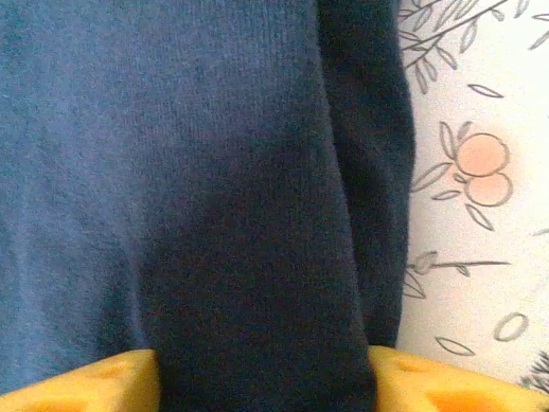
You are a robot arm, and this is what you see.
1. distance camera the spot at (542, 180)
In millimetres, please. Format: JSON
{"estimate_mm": 88}
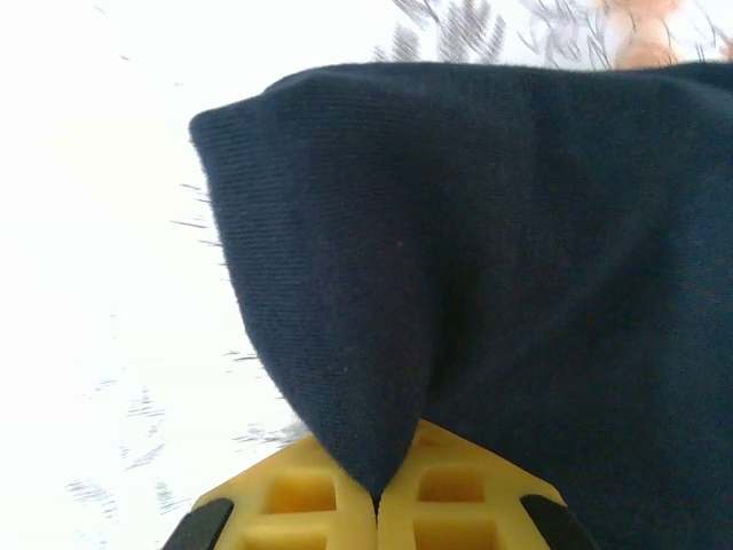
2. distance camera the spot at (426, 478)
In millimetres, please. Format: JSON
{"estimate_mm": 70}
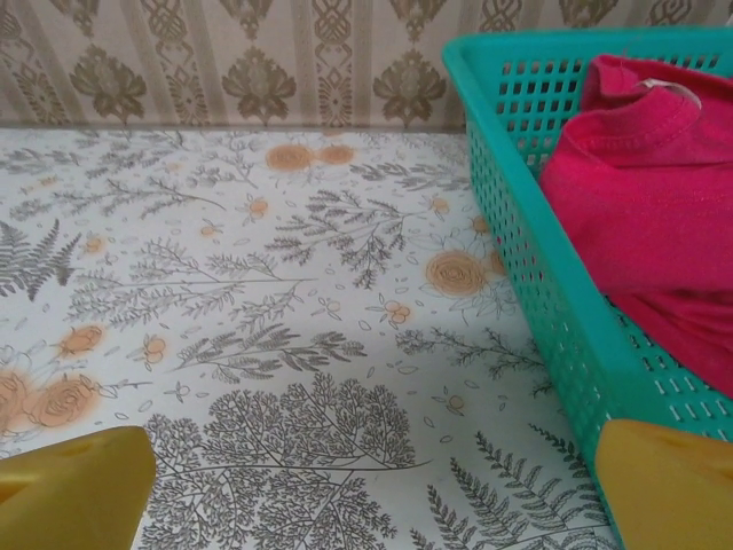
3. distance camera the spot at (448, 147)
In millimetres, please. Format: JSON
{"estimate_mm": 399}
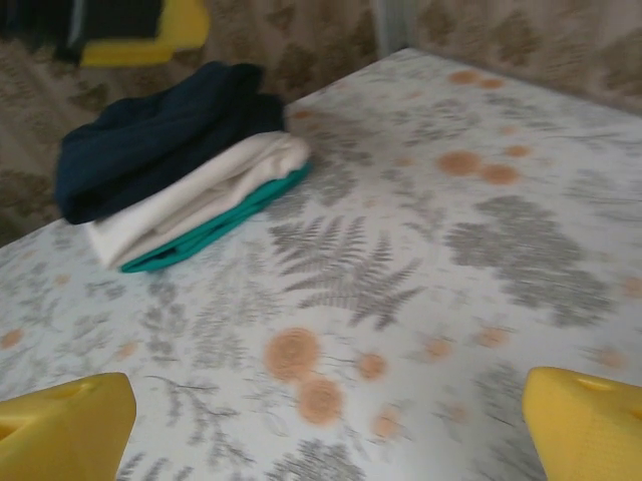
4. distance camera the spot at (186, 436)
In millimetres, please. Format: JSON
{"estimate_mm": 249}
